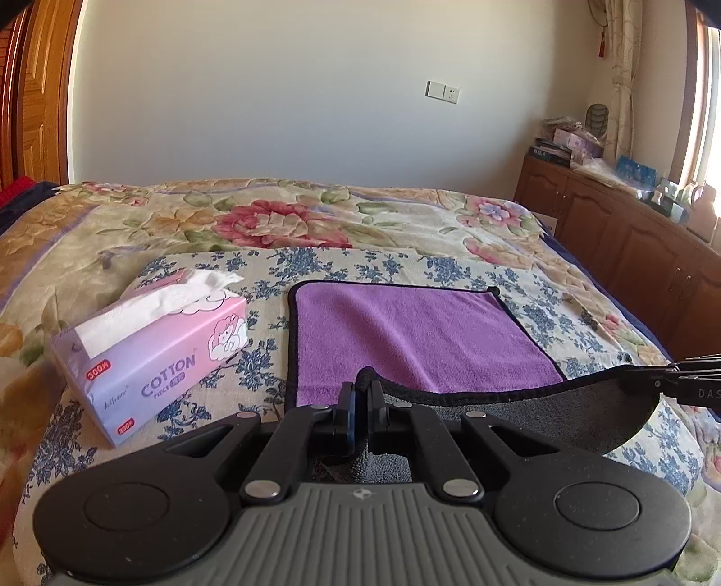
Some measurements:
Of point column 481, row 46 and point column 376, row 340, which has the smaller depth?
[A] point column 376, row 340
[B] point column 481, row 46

A

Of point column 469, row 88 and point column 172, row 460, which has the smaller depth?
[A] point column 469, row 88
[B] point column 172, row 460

B

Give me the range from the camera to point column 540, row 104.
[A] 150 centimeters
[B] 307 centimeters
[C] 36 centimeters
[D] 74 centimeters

A

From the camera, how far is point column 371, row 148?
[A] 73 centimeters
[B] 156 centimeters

B

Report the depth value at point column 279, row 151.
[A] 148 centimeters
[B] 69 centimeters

A

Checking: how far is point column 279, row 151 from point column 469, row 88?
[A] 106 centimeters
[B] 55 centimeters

A

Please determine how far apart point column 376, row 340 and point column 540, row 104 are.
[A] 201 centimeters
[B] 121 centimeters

A

